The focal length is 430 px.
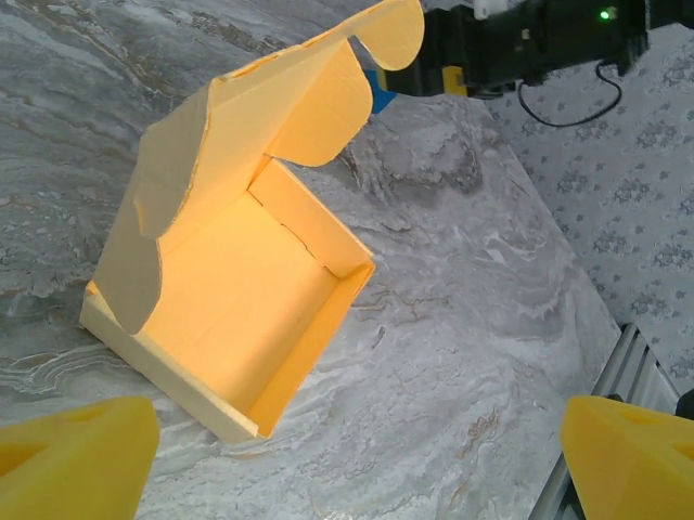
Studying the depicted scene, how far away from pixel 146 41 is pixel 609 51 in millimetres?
338

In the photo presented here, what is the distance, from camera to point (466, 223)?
49.7cm

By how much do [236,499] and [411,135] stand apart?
0.414m

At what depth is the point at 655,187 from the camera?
624mm

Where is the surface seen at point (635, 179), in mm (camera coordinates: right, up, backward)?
(429, 123, -637)

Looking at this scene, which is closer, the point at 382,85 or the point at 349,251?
the point at 349,251

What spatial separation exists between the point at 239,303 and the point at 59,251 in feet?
0.336

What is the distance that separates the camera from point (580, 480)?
8.7 cm

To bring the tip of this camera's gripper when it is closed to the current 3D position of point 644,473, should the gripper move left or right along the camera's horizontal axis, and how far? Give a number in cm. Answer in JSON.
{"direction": "right", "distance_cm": 4.6}

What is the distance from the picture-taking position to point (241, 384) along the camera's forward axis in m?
0.252

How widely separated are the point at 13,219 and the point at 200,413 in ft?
0.455

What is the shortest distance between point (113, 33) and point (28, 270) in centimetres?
19.3

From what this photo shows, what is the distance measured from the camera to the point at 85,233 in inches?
9.26

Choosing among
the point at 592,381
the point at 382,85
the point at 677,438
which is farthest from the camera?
the point at 592,381

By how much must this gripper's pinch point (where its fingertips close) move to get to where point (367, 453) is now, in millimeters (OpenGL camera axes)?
(9, -95, -194)

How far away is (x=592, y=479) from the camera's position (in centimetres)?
8.2

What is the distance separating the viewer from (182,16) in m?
0.354

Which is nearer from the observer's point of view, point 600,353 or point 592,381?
point 592,381

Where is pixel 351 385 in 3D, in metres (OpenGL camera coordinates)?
(0.000, -0.089, -0.303)

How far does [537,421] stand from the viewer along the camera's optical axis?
420 millimetres

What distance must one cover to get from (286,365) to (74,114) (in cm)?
20.4

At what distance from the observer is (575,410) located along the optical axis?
89mm

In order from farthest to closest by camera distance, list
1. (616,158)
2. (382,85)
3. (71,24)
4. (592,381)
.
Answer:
(616,158) > (592,381) > (382,85) > (71,24)

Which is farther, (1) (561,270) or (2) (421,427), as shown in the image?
(1) (561,270)

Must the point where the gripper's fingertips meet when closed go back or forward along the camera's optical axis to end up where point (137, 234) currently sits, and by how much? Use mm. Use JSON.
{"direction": "forward", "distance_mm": 37}

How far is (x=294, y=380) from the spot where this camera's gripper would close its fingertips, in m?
0.153

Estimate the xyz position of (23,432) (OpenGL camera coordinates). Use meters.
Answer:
(-0.057, -0.030, -0.073)
